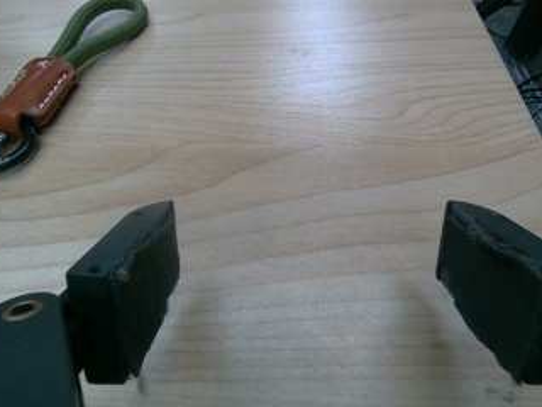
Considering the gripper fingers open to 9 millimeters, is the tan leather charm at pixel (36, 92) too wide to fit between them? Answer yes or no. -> Yes.
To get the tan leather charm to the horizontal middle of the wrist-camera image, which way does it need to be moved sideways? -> Right.
